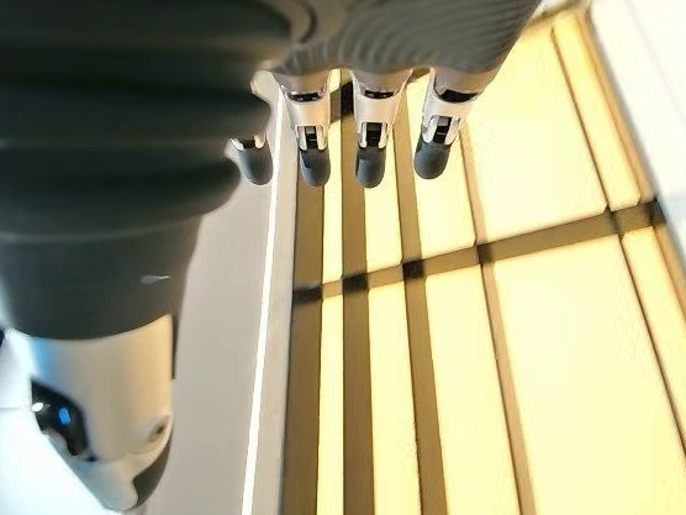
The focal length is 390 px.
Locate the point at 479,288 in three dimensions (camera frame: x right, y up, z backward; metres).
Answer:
(0.259, -0.060, -0.758)

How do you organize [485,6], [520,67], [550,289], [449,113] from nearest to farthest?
[485,6] < [449,113] < [550,289] < [520,67]

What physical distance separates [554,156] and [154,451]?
841 millimetres

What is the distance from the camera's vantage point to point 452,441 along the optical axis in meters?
0.681

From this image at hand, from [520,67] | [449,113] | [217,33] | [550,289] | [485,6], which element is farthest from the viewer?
[520,67]

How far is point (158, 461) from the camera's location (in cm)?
7.7

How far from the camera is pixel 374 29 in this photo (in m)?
0.080

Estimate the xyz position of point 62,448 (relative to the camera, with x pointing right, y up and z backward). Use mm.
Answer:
(-51, -34, -66)

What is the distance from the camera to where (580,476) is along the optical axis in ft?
1.929

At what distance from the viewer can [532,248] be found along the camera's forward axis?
74.5 centimetres

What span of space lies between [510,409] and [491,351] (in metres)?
0.099

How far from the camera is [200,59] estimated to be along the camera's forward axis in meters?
0.054

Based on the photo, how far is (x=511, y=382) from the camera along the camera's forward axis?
680mm

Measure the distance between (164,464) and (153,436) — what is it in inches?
0.48

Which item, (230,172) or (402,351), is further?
(402,351)

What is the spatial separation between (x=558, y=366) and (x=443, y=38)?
2.297 feet

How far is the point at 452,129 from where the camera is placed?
14.5cm

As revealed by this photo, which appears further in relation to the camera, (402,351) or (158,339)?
(402,351)

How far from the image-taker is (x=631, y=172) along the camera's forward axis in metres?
0.681

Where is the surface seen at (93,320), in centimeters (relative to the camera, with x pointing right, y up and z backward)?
(-3.9, -1.0, -5.9)

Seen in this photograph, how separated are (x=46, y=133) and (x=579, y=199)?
0.807 m

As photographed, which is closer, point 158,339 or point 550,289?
point 158,339

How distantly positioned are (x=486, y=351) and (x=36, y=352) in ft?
2.419
